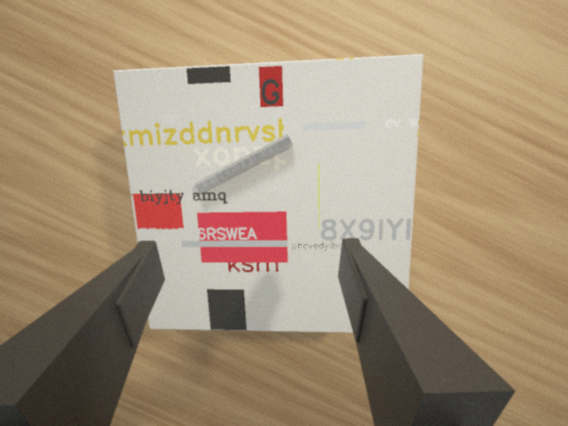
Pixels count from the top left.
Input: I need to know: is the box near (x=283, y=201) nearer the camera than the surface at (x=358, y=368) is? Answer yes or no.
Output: Yes
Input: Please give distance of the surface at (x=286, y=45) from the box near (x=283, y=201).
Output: 13.6 cm
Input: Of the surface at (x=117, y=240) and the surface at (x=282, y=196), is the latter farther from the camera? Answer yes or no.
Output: No
